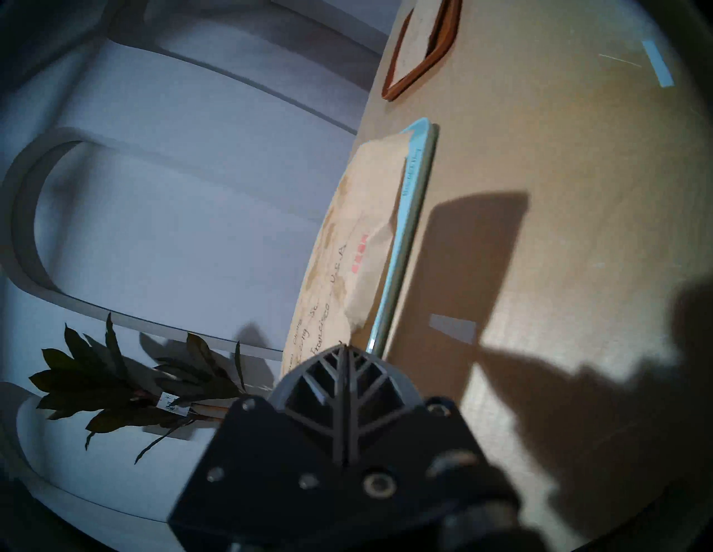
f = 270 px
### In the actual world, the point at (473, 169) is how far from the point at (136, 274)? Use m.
1.57

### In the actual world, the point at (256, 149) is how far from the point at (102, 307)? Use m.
1.12

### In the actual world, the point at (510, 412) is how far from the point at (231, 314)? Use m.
1.51

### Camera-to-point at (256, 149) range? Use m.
1.30

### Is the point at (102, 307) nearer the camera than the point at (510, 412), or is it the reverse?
point at (510, 412)

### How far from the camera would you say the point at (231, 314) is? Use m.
1.44

